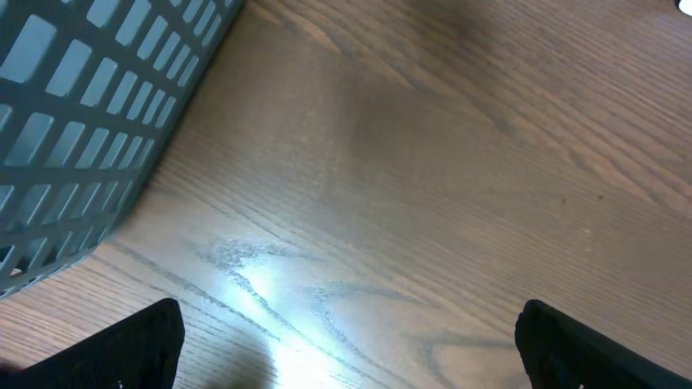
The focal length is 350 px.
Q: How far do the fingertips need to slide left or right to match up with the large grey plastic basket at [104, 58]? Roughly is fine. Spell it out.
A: left by twelve centimetres
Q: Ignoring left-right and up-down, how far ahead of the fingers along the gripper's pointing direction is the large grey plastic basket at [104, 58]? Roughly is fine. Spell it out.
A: twelve centimetres
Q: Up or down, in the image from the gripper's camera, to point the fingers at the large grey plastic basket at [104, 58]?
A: up
